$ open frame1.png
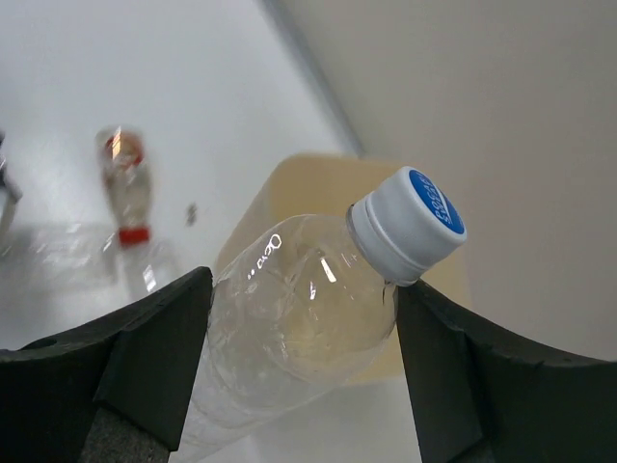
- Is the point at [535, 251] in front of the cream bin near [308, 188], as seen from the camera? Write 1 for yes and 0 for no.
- 0
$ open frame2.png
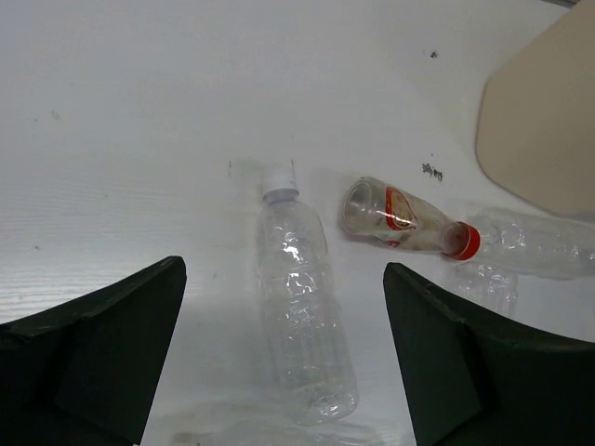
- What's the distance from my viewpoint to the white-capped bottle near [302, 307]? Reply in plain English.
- The camera is separated from the white-capped bottle near [302, 307] by 34.2 cm.
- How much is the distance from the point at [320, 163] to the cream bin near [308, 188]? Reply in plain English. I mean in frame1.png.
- The distance separating the point at [320, 163] and the cream bin near [308, 188] is roughly 2.8 cm.
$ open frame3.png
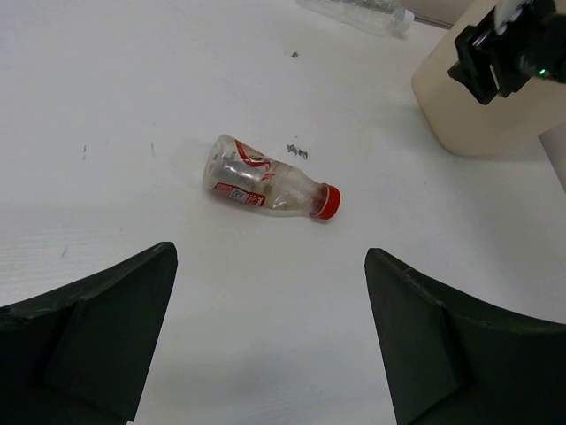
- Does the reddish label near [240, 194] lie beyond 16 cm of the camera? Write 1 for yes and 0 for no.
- 1
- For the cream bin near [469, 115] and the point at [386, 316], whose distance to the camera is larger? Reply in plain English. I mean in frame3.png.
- Of the cream bin near [469, 115] and the point at [386, 316], the one farther from the camera is the cream bin near [469, 115].
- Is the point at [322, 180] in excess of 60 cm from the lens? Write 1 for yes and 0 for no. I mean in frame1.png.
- 0
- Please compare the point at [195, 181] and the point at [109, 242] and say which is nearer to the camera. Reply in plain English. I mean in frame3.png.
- Of the point at [195, 181] and the point at [109, 242], the one in front from the camera's view is the point at [109, 242].
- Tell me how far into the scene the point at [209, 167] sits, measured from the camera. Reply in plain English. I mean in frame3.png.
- The range from the camera to the point at [209, 167] is 34.2 cm.
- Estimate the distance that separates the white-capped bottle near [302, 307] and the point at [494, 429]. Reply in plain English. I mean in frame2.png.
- Between the white-capped bottle near [302, 307] and the point at [494, 429], the distance is 27.6 cm.
